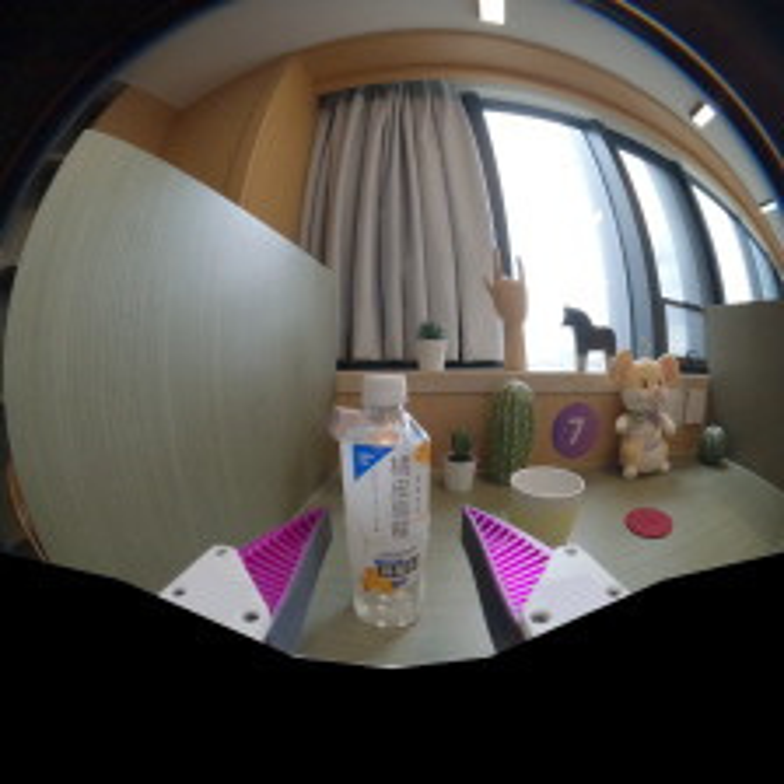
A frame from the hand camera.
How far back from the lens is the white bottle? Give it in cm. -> 18.4cm
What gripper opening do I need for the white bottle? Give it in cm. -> 5.7cm
